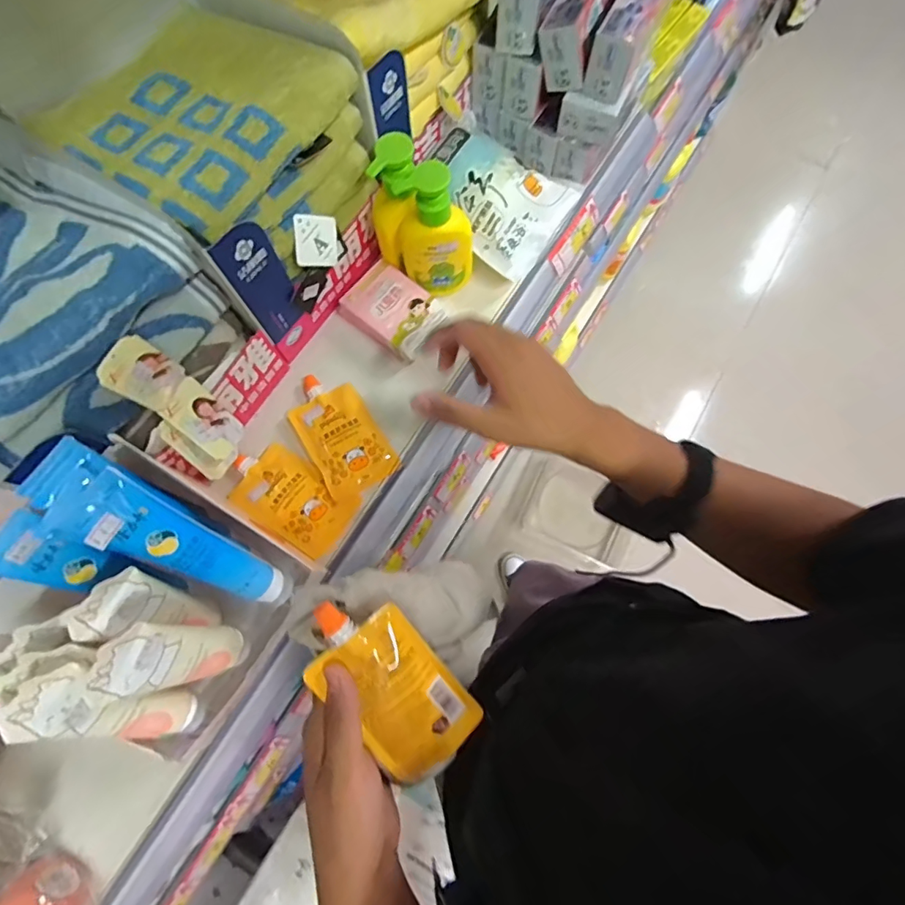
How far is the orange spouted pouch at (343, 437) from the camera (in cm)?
49.1
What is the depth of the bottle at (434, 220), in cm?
46.3
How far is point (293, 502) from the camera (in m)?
0.463
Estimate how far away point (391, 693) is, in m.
0.316
